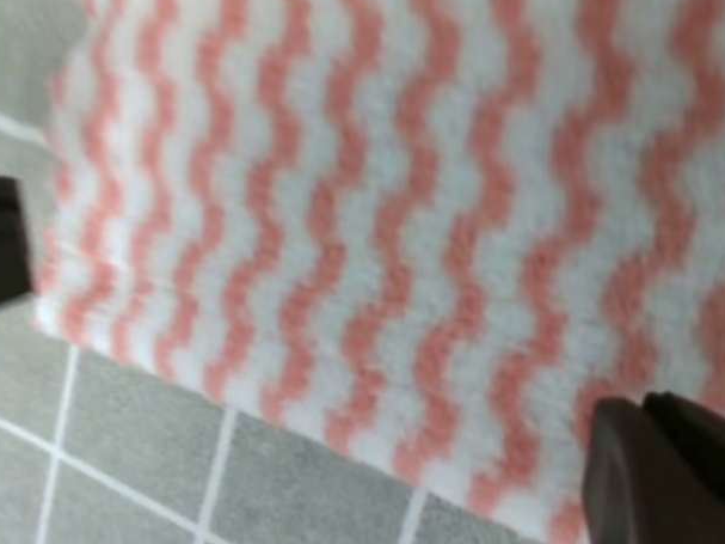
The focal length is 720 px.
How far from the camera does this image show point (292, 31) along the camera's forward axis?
0.15m

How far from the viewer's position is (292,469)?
16.0 centimetres

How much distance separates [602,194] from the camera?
0.13 metres

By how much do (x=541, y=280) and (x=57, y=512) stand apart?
14.2 cm

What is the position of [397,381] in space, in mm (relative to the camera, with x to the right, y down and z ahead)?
(7, 22, 146)

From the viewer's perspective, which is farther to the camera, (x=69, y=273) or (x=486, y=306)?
(x=69, y=273)

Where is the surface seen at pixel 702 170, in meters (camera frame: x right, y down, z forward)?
(0.056, -0.017, 0.122)

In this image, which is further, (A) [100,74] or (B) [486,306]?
(A) [100,74]

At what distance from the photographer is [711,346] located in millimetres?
124

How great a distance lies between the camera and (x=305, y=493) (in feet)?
0.52

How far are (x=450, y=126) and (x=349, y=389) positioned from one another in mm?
56

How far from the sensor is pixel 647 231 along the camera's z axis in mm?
126

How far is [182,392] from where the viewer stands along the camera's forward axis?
171 mm

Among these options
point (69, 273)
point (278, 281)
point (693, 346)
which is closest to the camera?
point (693, 346)

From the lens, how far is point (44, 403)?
190mm

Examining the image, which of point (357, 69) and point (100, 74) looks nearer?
point (357, 69)

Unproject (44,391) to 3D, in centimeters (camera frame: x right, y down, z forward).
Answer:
(-8.3, 3.1, 18.9)

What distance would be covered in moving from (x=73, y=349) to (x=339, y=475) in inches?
3.06

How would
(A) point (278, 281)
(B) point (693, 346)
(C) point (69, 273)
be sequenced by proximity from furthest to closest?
(C) point (69, 273)
(A) point (278, 281)
(B) point (693, 346)

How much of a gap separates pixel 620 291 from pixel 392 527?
0.07 m

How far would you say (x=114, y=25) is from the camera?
16.8cm

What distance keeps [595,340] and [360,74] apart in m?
0.07

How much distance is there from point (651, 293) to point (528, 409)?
0.101 ft
